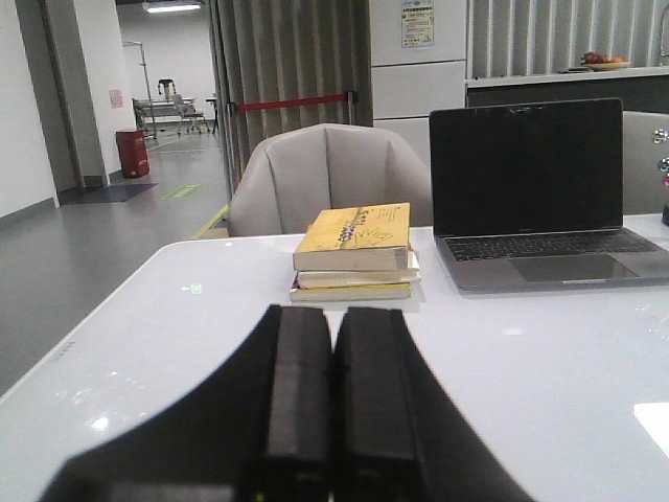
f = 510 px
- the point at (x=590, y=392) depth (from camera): 44.1 centimeters
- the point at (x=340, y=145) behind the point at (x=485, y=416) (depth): 78.2 centimeters
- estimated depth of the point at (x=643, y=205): 105.6 centimeters
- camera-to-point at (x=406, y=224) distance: 71.3 centimeters
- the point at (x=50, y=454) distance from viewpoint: 41.5 centimeters
